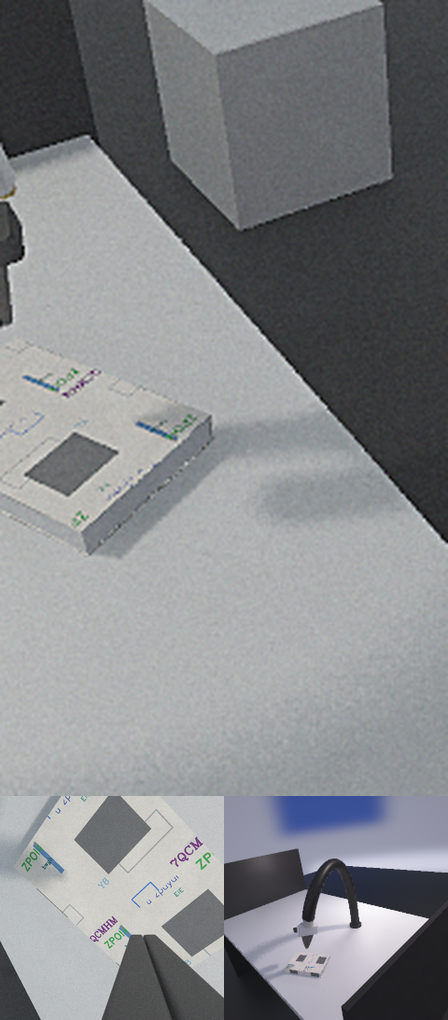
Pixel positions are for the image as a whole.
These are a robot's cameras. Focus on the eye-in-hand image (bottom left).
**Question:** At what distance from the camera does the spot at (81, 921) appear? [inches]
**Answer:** 7.7 inches

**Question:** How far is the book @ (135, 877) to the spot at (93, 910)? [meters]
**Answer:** 0.059 meters

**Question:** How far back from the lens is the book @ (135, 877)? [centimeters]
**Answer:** 17.3 centimeters

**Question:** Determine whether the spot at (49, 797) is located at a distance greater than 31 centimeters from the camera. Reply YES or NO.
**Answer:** NO

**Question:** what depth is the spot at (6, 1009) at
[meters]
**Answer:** 1.274 meters

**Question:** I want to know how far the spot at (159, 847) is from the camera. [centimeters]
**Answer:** 16.2 centimeters

